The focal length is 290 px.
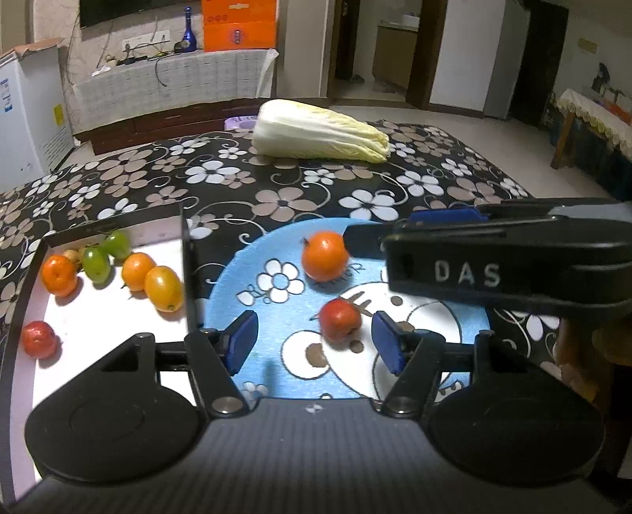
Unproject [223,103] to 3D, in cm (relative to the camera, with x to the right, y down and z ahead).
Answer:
(-52.9, -83.6, 150.5)

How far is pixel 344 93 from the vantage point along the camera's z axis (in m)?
2.480

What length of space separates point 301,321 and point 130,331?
0.140 meters

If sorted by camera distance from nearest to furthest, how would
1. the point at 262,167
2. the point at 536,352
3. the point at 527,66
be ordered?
the point at 536,352
the point at 262,167
the point at 527,66

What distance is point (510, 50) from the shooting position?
81.68 inches

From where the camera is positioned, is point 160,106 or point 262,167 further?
point 160,106

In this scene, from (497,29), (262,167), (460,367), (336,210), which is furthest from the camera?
(497,29)

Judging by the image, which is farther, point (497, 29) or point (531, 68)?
point (531, 68)

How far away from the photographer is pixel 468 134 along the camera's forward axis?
2.070 meters

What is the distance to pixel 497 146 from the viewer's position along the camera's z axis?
1.995 meters

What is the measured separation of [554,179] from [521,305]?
2553 millimetres

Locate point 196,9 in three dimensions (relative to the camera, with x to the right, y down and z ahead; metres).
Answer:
(-0.739, -1.485, 1.269)

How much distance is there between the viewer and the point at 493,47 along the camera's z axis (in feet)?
6.649

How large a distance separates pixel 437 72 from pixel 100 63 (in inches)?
106.16

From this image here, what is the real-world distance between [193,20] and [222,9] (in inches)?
14.78

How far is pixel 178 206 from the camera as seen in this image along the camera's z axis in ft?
0.846

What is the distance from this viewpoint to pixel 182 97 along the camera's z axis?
1389 mm

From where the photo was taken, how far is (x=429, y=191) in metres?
0.387

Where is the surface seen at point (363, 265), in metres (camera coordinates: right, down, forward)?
(0.043, 0.015, 0.263)

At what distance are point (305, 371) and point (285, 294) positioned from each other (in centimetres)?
6.8

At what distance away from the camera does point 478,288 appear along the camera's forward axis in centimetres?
7.7

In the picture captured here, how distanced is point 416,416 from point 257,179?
0.359 m

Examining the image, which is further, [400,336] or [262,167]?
[262,167]
